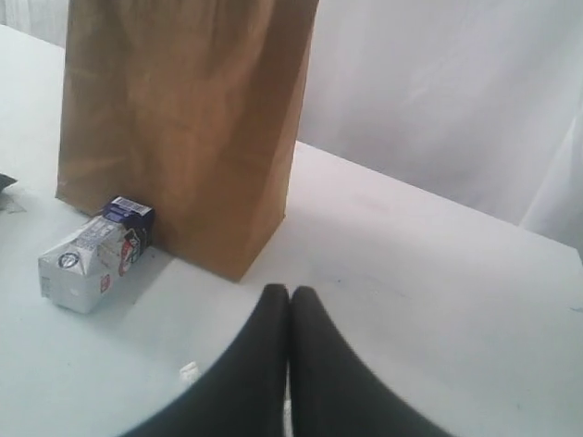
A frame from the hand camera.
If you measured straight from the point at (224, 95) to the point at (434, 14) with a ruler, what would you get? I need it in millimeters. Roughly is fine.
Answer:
444 millimeters
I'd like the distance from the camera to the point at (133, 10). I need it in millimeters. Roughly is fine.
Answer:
341 millimeters
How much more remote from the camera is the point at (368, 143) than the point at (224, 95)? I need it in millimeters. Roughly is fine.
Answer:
432 millimeters
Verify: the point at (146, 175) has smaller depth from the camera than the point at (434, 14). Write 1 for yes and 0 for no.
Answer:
1
